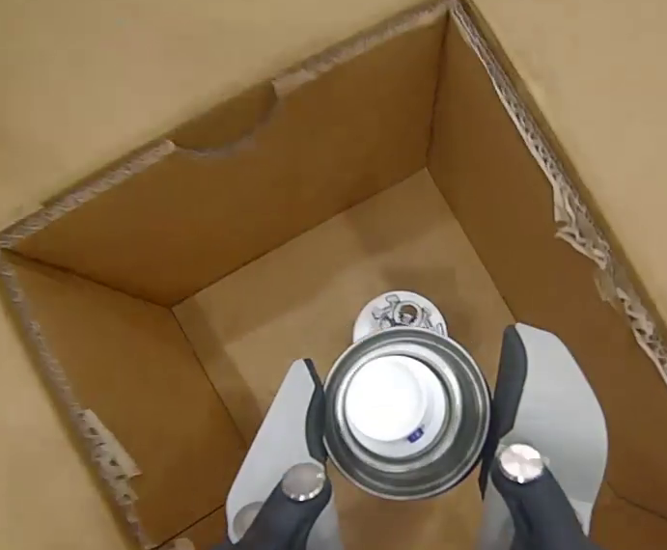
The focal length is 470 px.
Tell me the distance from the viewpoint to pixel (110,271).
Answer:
Depth: 28.8 centimeters.
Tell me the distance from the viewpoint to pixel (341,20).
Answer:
Depth: 22.2 centimeters.
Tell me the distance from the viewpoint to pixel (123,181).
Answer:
Depth: 22.8 centimeters.
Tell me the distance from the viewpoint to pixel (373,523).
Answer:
Depth: 31.5 centimeters.
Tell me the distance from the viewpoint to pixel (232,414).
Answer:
Depth: 34.8 centimeters.
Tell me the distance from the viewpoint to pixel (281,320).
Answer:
Depth: 35.9 centimeters.
